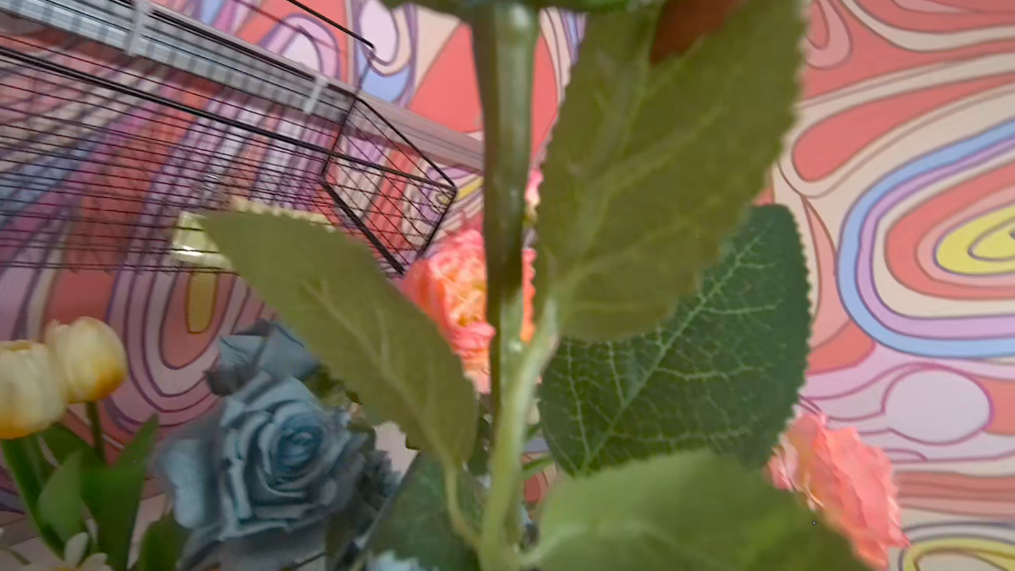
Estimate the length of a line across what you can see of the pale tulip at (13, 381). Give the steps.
True span ≈ 4.4 cm
Edges: (4, 342), (26, 435)
Apparent span = sqrt((26 - 4)^2 + (435 - 342)^2) = 96 px
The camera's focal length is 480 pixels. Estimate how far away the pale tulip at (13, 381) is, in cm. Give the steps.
Distance from the camera = focal length * true span / apparent span = 480 * 4.4 / 96 = 22.0 cm
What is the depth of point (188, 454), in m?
0.203
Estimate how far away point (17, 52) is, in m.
0.298
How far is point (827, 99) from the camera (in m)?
0.603
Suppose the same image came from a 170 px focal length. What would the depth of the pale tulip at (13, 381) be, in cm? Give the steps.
Distance from the camera = focal length * true span / apparent span = 170 * 4.4 / 96 = 7.8 cm
